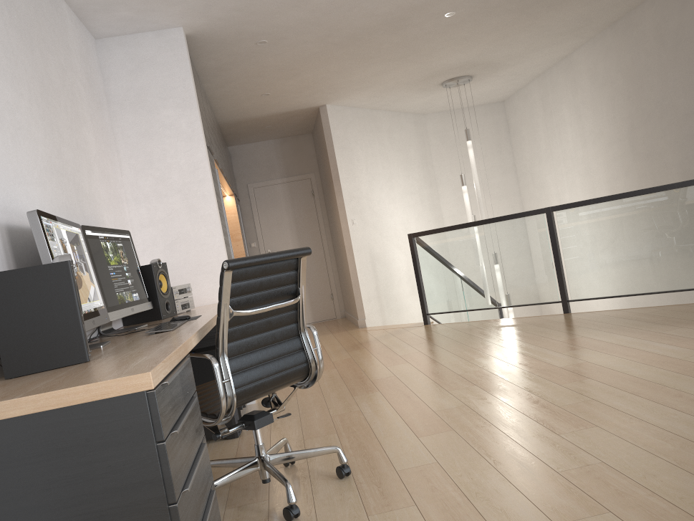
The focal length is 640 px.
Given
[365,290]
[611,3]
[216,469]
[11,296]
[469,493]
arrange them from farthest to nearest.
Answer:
[365,290], [611,3], [216,469], [469,493], [11,296]

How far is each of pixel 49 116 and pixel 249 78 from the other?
3.14 metres

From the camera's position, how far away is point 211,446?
3.58 meters

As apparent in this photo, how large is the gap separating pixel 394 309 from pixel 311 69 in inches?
131

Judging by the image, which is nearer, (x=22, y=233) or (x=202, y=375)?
(x=22, y=233)

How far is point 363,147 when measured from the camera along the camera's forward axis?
8.04 metres

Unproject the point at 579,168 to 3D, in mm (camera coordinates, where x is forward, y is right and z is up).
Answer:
(7607, 2775, 1101)

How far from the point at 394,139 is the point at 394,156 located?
247 millimetres

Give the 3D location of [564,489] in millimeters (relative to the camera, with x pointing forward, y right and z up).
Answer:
(2188, 748, -790)

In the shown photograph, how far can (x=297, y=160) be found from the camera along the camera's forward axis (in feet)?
29.9

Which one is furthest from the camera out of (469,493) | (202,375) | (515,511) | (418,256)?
(418,256)

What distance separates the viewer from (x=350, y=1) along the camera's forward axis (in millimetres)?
4582

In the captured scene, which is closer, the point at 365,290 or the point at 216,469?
the point at 216,469

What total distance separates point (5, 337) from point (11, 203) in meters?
0.69

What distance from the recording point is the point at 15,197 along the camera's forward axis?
244 cm

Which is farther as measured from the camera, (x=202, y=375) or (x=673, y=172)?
(x=673, y=172)

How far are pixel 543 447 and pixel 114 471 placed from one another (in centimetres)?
179

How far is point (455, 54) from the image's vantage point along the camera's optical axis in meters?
6.48

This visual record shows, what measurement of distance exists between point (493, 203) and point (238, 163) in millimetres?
3775

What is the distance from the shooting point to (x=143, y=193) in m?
4.42

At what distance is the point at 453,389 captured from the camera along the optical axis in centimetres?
385

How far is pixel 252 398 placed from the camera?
97.2 inches

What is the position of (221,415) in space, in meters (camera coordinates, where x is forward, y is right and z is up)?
(2.31, -0.46, -0.56)
